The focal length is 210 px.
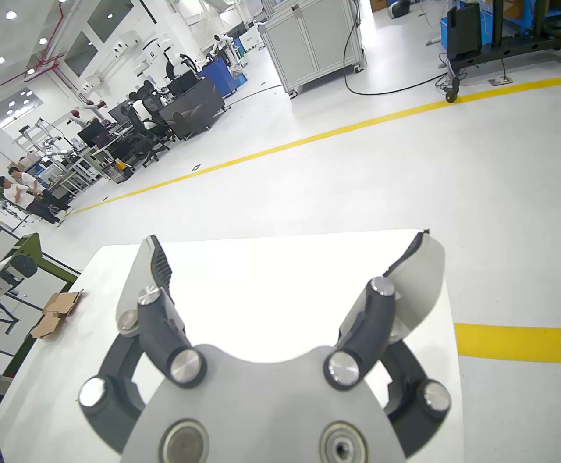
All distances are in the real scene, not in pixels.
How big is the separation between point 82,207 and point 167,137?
1747 mm

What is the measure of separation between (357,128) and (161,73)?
2.402 meters

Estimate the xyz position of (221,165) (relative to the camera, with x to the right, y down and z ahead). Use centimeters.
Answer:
(-49.5, -47.8, 176.4)

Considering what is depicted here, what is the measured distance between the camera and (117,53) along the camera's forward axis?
3.902 meters

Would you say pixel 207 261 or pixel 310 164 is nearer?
pixel 207 261

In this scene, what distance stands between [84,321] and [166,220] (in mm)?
1194

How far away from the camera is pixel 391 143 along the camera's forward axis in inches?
40.62

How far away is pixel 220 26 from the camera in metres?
3.979

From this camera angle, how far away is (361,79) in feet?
5.181

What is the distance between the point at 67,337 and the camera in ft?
1.557

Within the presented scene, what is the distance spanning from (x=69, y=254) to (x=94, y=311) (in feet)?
7.705

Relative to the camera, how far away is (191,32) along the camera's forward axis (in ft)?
13.241

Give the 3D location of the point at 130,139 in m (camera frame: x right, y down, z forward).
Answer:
(-2.010, -1.096, 2.685)

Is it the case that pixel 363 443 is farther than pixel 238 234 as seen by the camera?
No

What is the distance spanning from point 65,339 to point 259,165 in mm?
1297

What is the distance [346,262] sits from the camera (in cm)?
29.3

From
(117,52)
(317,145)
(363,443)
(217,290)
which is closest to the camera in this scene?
(363,443)

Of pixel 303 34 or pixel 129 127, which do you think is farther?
pixel 129 127

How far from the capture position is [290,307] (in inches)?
11.43

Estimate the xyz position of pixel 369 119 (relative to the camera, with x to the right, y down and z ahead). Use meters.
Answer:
(0.539, -0.610, 1.231)

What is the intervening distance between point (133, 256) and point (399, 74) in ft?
6.156

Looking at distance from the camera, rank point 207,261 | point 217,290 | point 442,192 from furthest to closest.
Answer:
point 442,192 > point 207,261 > point 217,290

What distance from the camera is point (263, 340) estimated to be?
0.278 m
